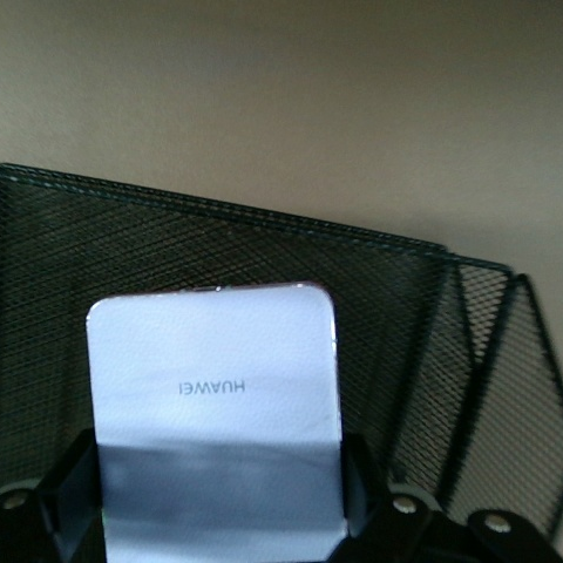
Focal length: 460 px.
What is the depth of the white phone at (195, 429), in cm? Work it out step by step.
Real size ≈ 7.5 cm
Edges: (96, 436), (340, 420)
Size in the image = √((340 - 96)² + (436 - 420)²) = 245 px
Distance = focal length · real size / size in the image = 460 · 7.5 / 245 = 14.1 cm
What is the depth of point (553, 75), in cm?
23.5
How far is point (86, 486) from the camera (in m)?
0.134
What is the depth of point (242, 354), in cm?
13.6
